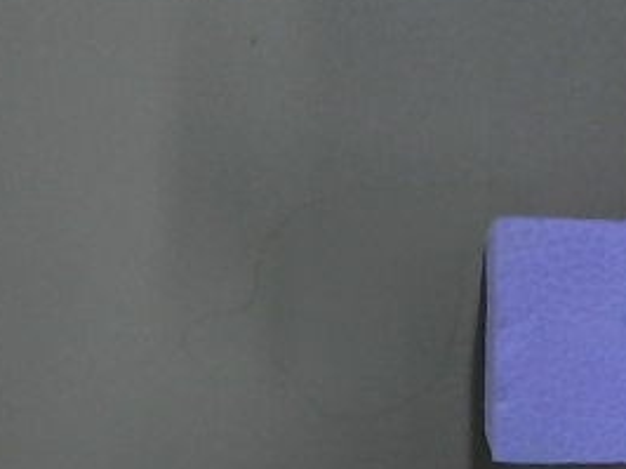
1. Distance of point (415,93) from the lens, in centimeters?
Depth: 29.9 centimeters.
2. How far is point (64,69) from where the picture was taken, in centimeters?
It's 31.2 centimeters away.
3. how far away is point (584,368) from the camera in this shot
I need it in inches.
9.1 inches.
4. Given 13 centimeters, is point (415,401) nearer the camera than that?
Nope
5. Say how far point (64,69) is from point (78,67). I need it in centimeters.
Roughly 0.4 centimeters in a straight line.
